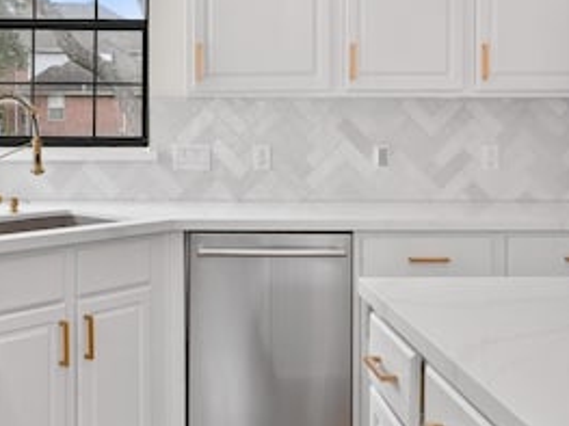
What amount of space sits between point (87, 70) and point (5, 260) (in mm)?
1476

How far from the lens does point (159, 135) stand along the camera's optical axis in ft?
11.7

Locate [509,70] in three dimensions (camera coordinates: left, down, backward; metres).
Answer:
(-0.87, -0.57, -3.39)

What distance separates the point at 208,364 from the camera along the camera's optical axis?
312cm

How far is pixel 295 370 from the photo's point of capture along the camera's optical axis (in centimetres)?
314

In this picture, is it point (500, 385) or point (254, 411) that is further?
point (254, 411)

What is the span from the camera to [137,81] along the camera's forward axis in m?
3.76

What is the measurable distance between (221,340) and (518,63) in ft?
5.17

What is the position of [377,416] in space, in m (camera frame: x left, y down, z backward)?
(-0.19, 0.43, -1.88)

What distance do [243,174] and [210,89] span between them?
21.0 inches

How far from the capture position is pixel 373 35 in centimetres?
331

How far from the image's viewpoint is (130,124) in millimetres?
3769

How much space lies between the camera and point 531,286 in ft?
6.14

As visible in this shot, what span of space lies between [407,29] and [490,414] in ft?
7.70

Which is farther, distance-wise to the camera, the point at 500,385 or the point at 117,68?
the point at 117,68

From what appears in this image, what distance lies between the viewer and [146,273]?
298 centimetres

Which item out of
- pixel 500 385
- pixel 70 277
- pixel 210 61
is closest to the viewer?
pixel 500 385

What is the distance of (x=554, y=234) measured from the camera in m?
3.25

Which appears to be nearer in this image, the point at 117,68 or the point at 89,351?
the point at 89,351

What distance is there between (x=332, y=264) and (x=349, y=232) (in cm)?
13

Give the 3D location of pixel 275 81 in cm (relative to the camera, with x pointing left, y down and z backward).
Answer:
(4, -51, -327)

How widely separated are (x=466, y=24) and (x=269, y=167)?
3.26 feet

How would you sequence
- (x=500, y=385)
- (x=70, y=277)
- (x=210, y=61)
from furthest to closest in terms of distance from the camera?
1. (x=210, y=61)
2. (x=70, y=277)
3. (x=500, y=385)
